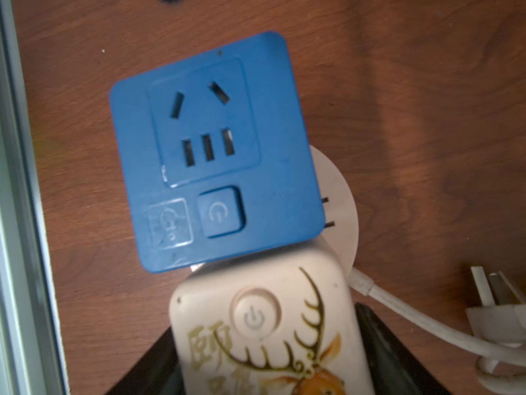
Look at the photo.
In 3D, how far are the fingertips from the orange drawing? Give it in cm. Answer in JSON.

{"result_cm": 3.9}

